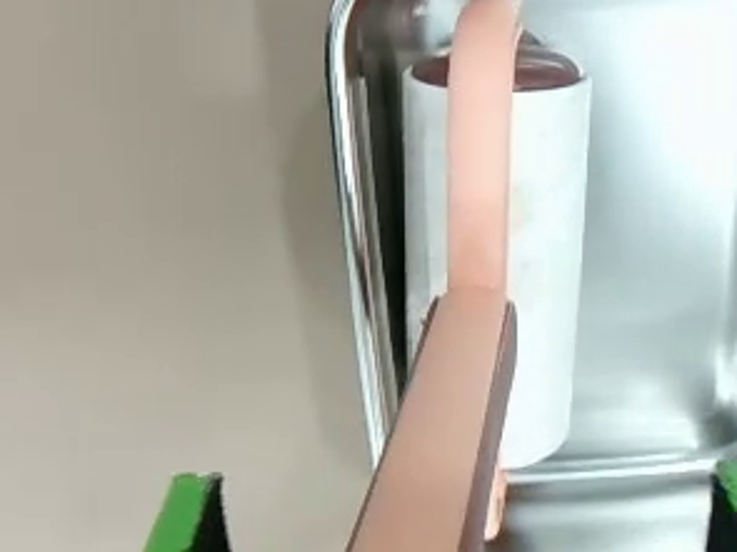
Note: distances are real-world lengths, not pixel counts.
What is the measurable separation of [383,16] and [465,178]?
0.045m

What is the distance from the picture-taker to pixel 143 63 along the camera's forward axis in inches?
9.58

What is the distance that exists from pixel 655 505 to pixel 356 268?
0.132m

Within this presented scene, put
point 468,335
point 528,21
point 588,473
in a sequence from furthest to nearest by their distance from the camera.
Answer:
point 588,473
point 528,21
point 468,335

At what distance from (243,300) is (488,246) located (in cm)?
11.1

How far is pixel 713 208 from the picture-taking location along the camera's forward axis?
9.50 inches

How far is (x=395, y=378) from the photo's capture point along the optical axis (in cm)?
22.0

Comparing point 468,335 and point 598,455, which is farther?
point 598,455

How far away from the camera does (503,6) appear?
17.7 centimetres

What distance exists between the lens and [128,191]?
0.851 ft

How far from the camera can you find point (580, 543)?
0.255 m

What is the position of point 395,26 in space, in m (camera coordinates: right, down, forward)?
(0.006, -0.058, 0.206)

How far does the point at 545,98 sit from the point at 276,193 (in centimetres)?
9.3

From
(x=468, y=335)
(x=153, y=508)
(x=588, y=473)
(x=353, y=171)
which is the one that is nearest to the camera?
(x=468, y=335)

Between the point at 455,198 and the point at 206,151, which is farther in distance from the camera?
the point at 206,151

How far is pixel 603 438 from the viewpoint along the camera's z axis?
0.275 m

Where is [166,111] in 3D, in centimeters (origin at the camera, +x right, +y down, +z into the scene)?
(-5.7, -4.6, 24.8)

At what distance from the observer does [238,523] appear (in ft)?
1.003

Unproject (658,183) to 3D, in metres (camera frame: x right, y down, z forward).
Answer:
(0.080, -0.025, 0.240)

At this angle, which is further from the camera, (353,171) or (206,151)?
(206,151)

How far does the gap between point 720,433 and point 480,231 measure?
0.457 feet

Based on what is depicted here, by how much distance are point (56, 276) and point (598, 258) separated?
165mm

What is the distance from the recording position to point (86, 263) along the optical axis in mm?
271
